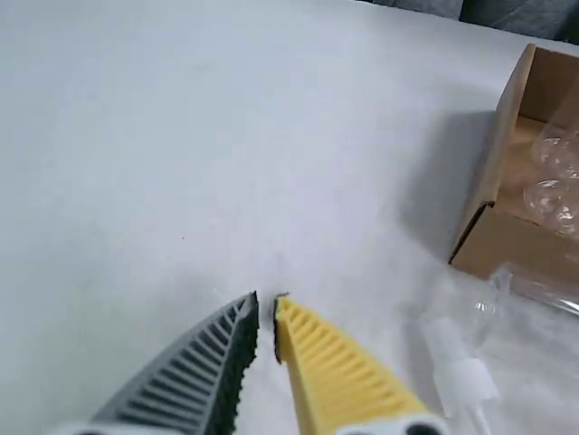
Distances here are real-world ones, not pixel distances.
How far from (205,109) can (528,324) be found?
24.9cm

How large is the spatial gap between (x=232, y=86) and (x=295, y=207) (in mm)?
129

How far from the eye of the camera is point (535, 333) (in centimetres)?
20.9

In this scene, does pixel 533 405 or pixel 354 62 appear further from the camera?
pixel 354 62

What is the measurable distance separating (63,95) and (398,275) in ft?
0.911

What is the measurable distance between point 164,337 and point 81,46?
0.281 meters

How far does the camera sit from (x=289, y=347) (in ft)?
0.364

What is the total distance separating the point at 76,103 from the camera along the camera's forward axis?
1.005 feet

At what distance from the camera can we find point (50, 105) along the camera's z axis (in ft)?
1.002

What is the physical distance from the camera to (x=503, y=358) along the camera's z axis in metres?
0.203

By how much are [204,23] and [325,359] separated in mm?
361

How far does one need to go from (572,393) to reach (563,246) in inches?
2.80

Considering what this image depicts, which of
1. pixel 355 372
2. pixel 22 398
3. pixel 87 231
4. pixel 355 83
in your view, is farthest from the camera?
pixel 355 83

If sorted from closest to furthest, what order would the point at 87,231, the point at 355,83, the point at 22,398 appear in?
the point at 22,398 → the point at 87,231 → the point at 355,83

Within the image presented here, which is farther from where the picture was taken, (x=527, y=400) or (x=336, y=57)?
(x=336, y=57)

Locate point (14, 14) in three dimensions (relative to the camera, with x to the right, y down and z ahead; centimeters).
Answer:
(-26.1, -19.5, 38.5)

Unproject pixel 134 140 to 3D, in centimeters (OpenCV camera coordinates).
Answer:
(-10.8, -5.4, 28.4)

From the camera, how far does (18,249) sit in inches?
9.05

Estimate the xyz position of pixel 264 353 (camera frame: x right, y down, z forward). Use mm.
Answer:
(-12, 64, 195)

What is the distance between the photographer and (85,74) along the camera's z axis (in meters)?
0.328

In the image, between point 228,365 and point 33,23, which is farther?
point 33,23

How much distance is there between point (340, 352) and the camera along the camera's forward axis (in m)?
0.101

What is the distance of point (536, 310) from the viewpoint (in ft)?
0.700
